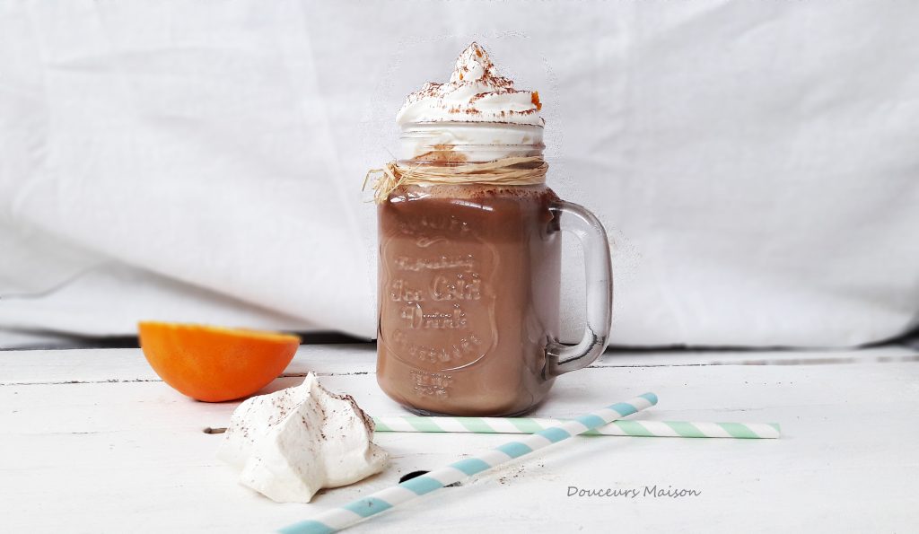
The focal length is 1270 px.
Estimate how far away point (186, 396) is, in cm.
63.2
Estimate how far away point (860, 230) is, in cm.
73.5
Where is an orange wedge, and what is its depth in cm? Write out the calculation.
Location: (215, 358)
Edge pixels: (144, 353), (287, 364)
Apparent span = √((287 - 144)² + (364 - 353)²) = 143 px
Real span ≈ 6.9 cm
Distance = focal length · real span / apparent span = 1270 · 6.9 / 143 = 61.3 cm
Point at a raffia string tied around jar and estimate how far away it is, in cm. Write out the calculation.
Location: (458, 175)
Edge pixels: (364, 180), (547, 169)
Apparent span = √((547 - 364)² + (180 - 169)²) = 183 px
Real span ≈ 8.2 cm
Distance = focal length · real span / apparent span = 1270 · 8.2 / 183 = 56.9 cm
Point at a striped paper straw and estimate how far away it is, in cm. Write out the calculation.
Location: (608, 429)
Edge pixels: (373, 421), (778, 432)
Apparent span = √((778 - 373)² + (432 - 421)²) = 405 px
Real span ≈ 18.1 cm
Distance = focal length · real span / apparent span = 1270 · 18.1 / 405 = 56.8 cm
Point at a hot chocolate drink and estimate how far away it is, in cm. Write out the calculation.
Location: (476, 253)
Edge pixels: (470, 46), (485, 413)
Apparent span = √((485 - 470)² + (413 - 46)²) = 367 px
Real span ≈ 16.5 cm
Distance = focal length · real span / apparent span = 1270 · 16.5 / 367 = 57.1 cm
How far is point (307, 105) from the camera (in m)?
0.715
